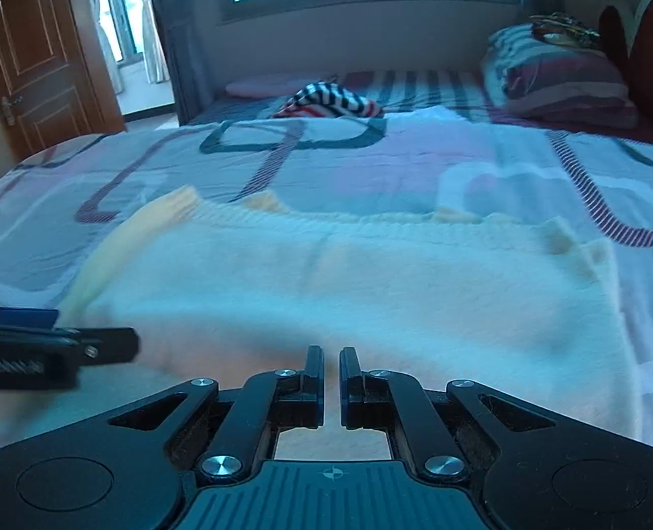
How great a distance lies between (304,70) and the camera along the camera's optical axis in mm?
1762

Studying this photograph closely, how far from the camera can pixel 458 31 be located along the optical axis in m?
1.479

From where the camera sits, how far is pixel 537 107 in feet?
3.364

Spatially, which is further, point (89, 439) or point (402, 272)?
point (402, 272)

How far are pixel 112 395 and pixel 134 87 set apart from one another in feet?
14.052

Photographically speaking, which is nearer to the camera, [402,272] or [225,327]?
[225,327]

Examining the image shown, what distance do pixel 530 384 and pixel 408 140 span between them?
1.012 feet

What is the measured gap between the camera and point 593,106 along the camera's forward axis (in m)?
0.927

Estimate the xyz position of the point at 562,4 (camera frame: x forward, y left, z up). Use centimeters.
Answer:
(119.8, -109.3, 122.2)

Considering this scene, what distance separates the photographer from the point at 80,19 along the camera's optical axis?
178.9cm

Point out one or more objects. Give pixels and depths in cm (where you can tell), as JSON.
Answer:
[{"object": "striped garment", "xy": [329, 99], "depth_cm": 88.7}, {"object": "wooden door", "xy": [34, 51]}, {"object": "sweater", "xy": [359, 279], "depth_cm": 23.7}]

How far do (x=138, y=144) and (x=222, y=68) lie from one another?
1.597 meters

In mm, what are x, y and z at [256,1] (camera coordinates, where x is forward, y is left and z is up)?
(1622, 372, 1385)

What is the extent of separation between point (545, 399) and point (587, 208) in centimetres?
20.6

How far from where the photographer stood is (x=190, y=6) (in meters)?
1.612

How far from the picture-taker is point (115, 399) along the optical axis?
0.606ft

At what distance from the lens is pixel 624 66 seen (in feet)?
3.418

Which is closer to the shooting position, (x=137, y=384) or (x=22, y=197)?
(x=137, y=384)
